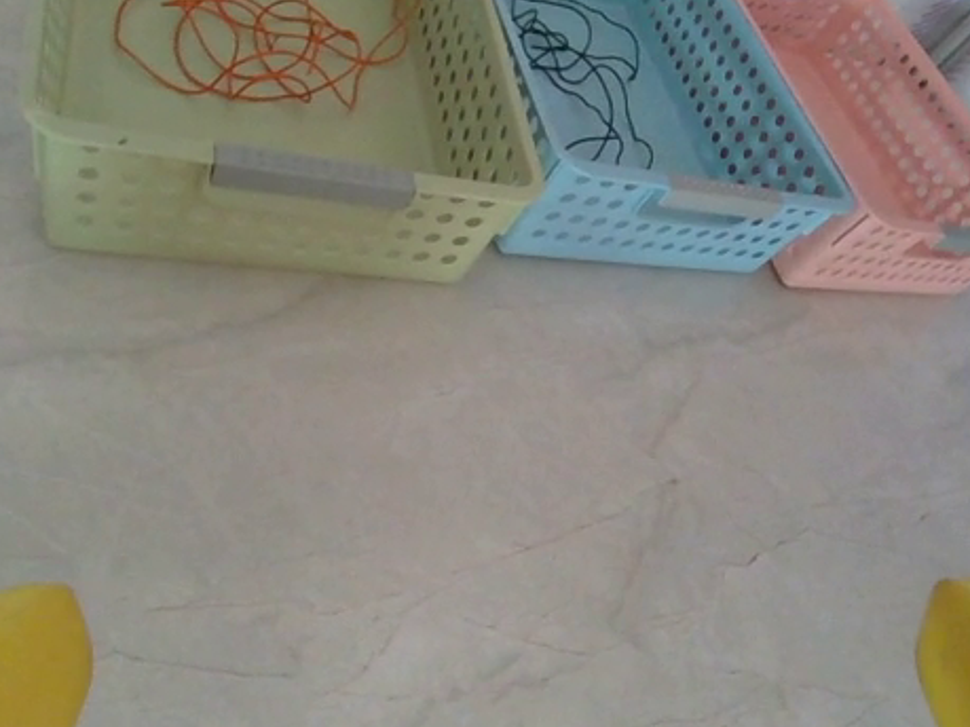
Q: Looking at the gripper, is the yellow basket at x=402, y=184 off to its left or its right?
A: left
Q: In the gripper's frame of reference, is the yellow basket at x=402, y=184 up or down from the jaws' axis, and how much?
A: down: 0.028 m
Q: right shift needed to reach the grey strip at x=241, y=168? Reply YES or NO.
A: NO
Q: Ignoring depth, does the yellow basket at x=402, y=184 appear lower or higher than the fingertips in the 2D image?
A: higher
